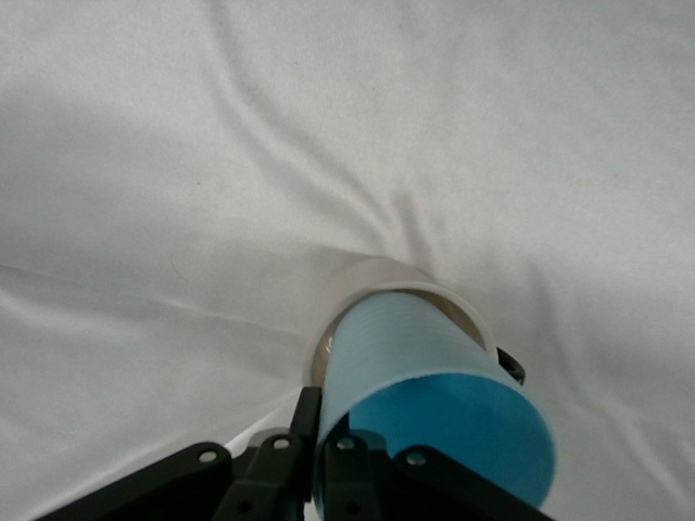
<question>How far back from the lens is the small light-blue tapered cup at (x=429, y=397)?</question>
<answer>204 mm</answer>
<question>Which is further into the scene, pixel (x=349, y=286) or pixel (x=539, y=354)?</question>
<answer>pixel (x=539, y=354)</answer>
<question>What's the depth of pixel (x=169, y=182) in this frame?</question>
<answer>248 mm</answer>
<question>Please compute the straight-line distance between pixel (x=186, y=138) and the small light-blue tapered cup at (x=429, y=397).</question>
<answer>197 mm</answer>
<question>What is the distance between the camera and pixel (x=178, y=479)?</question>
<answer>100 mm</answer>
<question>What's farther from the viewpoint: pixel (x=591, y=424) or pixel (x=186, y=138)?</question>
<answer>pixel (x=591, y=424)</answer>
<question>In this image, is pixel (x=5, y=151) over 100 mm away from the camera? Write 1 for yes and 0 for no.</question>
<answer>1</answer>
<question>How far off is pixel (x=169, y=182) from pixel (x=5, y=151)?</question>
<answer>88 mm</answer>
